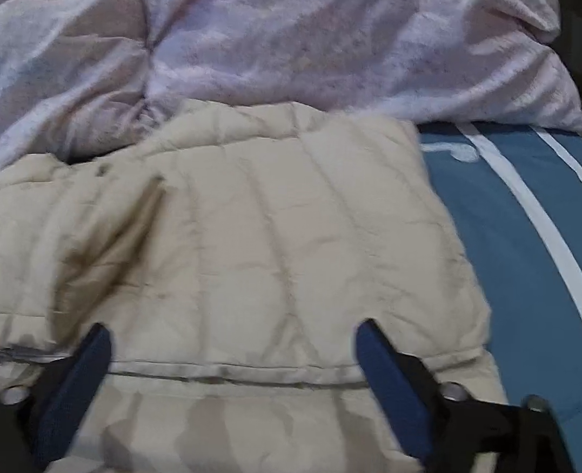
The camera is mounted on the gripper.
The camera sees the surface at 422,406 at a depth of 7.1 cm.
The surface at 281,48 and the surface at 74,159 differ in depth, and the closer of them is the surface at 281,48.
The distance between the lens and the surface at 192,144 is 28.8 cm.
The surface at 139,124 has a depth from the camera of 34.7 cm.
